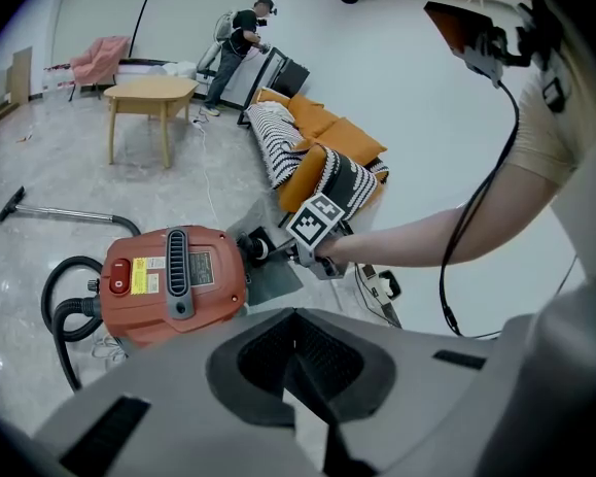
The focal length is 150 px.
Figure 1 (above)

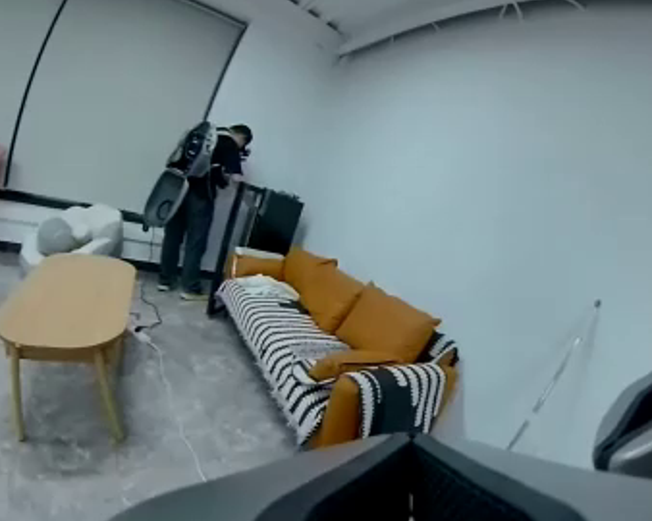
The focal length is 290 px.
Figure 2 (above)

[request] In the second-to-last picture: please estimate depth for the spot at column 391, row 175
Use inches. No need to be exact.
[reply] The spot at column 391, row 175 has a depth from the camera of 41in.
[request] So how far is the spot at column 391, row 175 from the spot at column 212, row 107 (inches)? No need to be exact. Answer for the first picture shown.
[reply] The distance from the spot at column 391, row 175 to the spot at column 212, row 107 is 94in.
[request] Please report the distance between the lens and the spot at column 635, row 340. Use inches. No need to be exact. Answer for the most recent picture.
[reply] From the lens, the spot at column 635, row 340 is about 26in away.
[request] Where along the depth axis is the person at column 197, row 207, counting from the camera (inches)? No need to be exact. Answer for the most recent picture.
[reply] The person at column 197, row 207 sits 96in from the camera.
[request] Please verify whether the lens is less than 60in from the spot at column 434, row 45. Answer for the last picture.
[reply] No
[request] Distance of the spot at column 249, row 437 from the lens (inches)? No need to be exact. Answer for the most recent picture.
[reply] The spot at column 249, row 437 sits 48in from the camera.
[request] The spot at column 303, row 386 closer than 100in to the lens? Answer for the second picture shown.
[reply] Yes
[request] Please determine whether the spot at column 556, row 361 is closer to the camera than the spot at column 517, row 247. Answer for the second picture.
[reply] Yes
